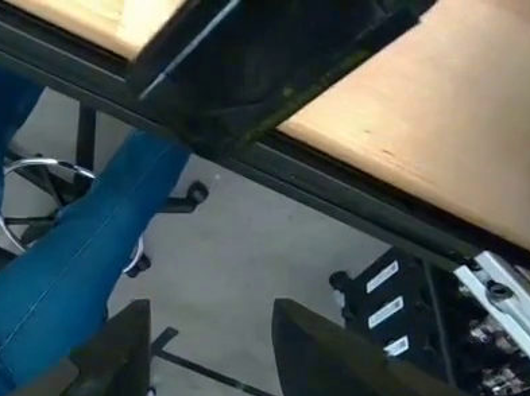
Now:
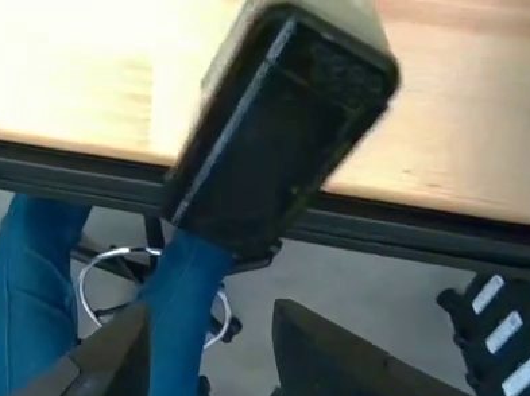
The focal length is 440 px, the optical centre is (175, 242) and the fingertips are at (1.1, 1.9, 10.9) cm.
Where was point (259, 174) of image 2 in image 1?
[252, 62]
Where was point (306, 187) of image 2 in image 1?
[299, 94]
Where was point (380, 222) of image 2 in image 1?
[328, 178]
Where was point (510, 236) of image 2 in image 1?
[435, 220]
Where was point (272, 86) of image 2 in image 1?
out of view
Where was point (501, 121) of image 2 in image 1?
[468, 102]
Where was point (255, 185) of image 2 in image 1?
[244, 74]
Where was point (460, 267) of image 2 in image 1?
[382, 239]
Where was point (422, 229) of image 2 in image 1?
[363, 194]
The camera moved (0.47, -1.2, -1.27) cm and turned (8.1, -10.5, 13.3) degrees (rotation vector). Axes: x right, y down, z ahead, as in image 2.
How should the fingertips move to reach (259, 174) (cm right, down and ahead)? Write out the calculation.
In image 1: (252, 62)
Lens distortion: small
Without the rotation = (252, 62) rotated by (-8.1, 10.5, -13.3) degrees = (295, 103)
Disparity in y = 103 - 174 = -71 px
Pixels from centre = 103 - 242 = -139 px
Depth = (focal length * move down - pixels from centre * move ahead) / disparity = (440 * (-1.2) - (-139) * (-1.27)) / (-71) = (-528 - 176.53) / (-71) = -704.53 / (-71) = 9.9 cm
Right of the camera = (x - centre x) * depth / focal length = (259 - 175) * 9.9 / 440 = 1.9 cm
Down from the camera = (y - centre y) * depth / focal length = (174 - 242) * 9.9 / 440 = -1.5 cm
Offset = (right, down, depth) - fingertips = (1.9, -1.5, 9.9) - (1.1, 1.9, 10.9) = (0.8, -3.4, -1.0) cm
Is that point where the fingertips would close? no
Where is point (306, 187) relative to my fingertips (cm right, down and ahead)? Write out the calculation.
In image 1: (299, 94)
Lens distortion: small
Without the rotation = (299, 94) rotated by (-8.1, 10.5, -13.3) degrees = (351, 119)
Disparity in y = 119 - 187 = -68 px
Pixels from centre = 119 - 242 = -123 px
Depth = (focal length * move down - pixels from centre * move ahead) / disparity = (440 * (-1.2) - (-123) * (-1.27)) / (-68) = (-528 - 156.21) / (-68) = -684.21 / (-68) = 10.1 cm
Right of the camera = (x - centre x) * depth / focal length = (306 - 175) * 10.1 / 440 = 3.0 cm
Down from the camera = (y - centre y) * depth / focal length = (187 - 242) * 10.1 / 440 = -1.3 cm
Offset = (right, down, depth) - fingertips = (3.0, -1.3, 10.1) - (1.1, 1.9, 10.9) = (1.9, -3.2, -0.8) cm
Is that point where the fingertips would close? no
